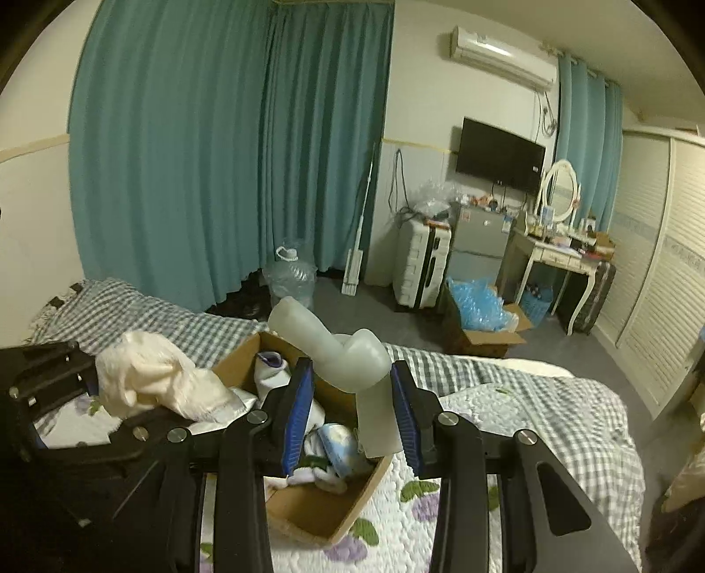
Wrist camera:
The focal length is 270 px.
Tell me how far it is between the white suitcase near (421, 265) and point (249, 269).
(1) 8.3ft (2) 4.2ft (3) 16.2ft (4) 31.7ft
2
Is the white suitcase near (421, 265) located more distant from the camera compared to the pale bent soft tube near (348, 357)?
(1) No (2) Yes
2
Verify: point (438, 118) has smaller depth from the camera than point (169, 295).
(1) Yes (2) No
2
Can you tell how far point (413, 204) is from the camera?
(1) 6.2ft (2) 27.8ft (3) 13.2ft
1
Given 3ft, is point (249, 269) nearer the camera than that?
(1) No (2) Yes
1
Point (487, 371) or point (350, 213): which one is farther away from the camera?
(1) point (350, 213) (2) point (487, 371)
1
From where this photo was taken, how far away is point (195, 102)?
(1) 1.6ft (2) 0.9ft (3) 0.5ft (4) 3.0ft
4
